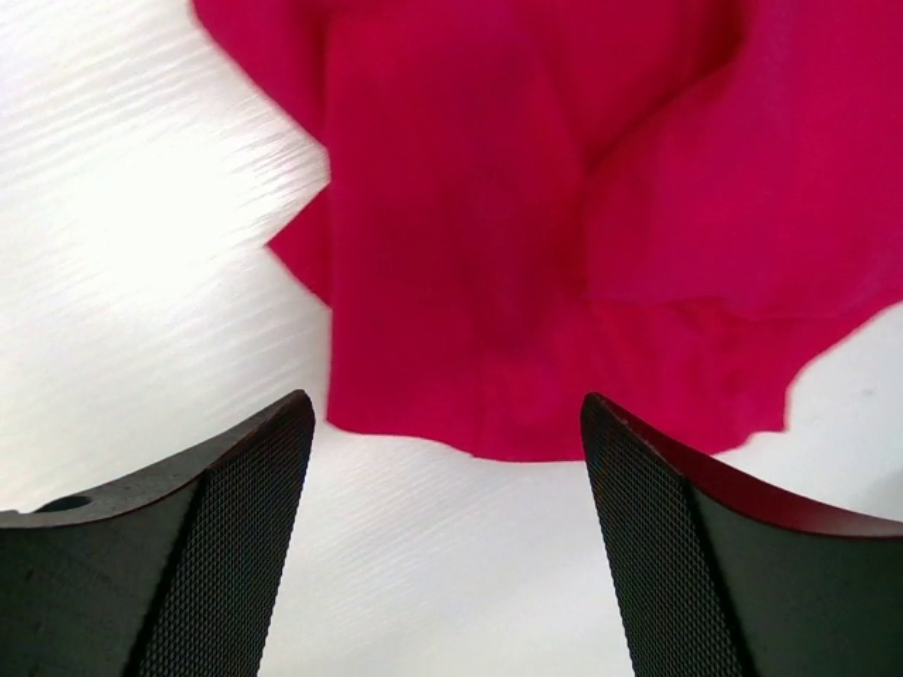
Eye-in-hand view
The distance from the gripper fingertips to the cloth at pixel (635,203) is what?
10 cm
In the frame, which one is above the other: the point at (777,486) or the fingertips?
the fingertips
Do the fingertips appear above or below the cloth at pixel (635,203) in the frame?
below
